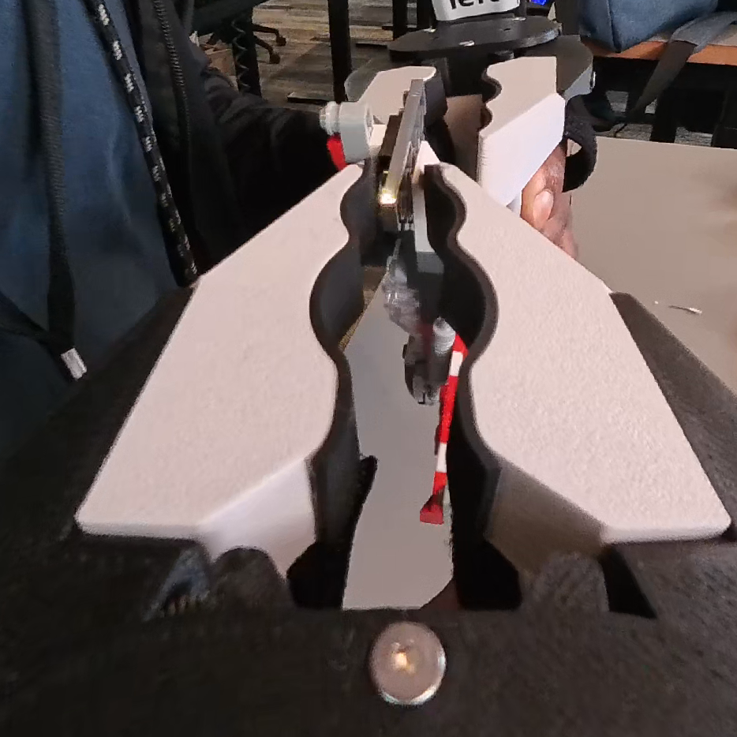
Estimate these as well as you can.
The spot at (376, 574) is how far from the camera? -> 30 cm
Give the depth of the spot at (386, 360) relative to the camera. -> 40 cm
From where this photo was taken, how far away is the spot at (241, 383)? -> 8 cm
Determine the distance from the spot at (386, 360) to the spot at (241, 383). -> 32 cm
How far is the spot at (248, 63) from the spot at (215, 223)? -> 231 cm
